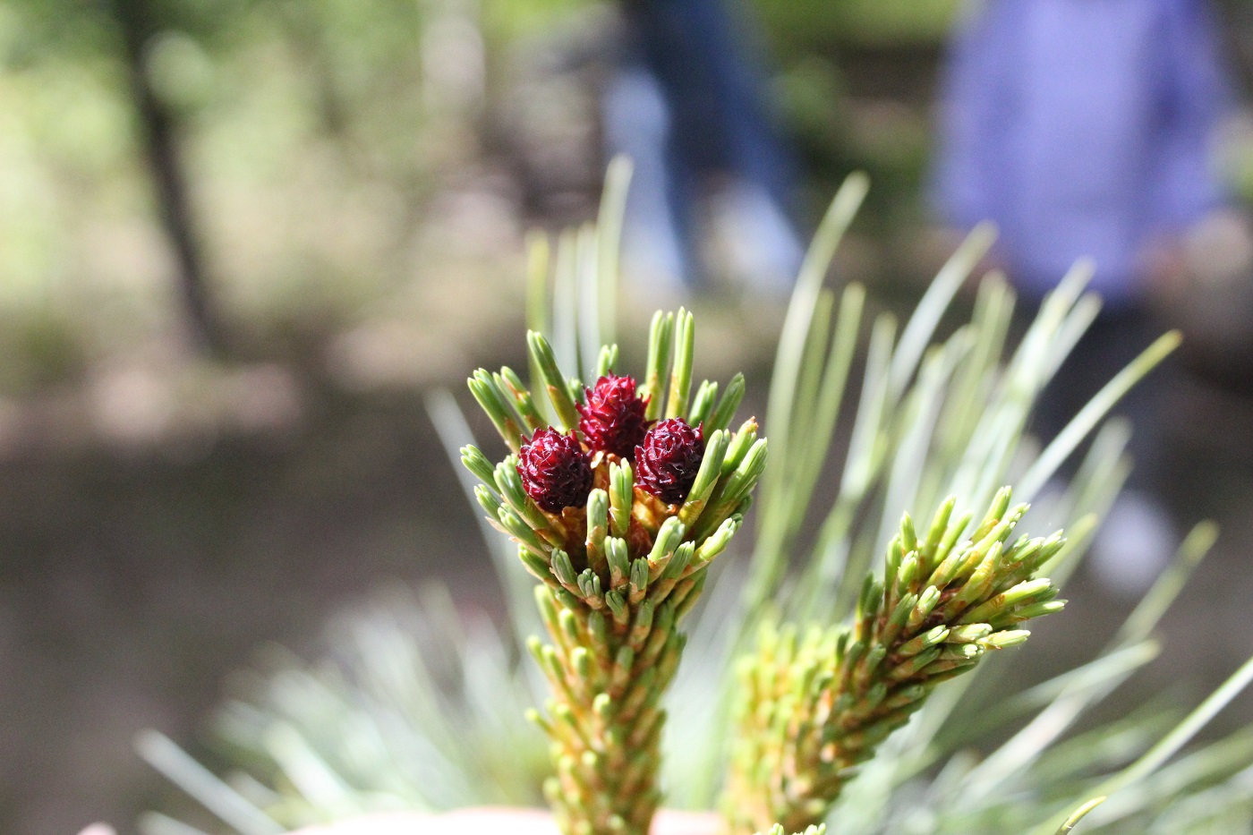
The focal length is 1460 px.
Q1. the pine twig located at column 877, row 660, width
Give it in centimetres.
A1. 1.5 centimetres

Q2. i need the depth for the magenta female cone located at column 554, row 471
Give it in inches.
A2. 6.6 inches

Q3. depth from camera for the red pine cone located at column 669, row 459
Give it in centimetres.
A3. 16.7 centimetres

